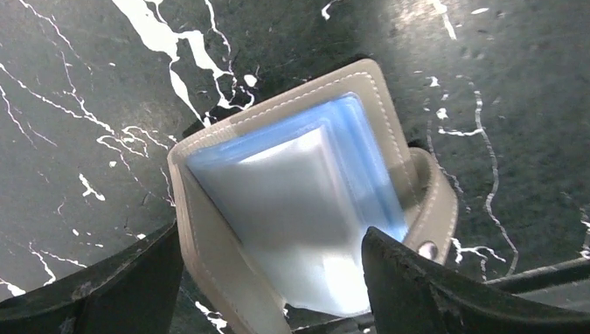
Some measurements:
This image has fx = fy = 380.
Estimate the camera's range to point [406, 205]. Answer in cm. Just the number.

16.1

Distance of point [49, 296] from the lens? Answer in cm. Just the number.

7.5

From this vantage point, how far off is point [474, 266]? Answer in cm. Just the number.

18.9

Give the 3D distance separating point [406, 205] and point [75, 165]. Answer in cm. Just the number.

14.4

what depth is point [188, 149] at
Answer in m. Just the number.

0.150

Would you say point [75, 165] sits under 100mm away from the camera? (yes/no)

No.

